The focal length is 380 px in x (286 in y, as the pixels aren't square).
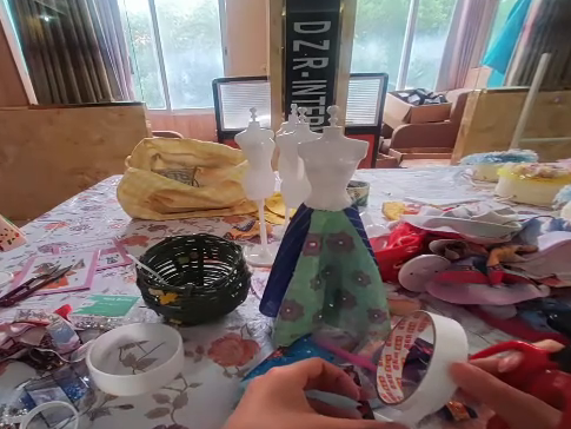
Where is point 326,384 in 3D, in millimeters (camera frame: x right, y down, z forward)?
(28, 159, 251)

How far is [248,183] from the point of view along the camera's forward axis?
48.2cm

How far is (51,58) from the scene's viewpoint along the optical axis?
2.405m

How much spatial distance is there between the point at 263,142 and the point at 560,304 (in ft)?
1.315

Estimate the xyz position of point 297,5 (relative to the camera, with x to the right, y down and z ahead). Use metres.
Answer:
(0.157, -4.994, 7.528)

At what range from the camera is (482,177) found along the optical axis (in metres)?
1.076

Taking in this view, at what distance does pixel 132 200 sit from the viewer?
2.382ft

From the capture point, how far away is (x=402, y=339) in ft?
0.912

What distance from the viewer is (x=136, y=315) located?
0.381 m

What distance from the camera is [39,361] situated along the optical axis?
1.012 ft

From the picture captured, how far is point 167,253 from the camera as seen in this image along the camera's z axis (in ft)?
1.393

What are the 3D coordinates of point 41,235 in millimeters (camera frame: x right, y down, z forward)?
(-459, 52, 661)

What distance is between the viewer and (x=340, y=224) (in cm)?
32.8

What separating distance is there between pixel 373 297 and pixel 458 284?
135 mm
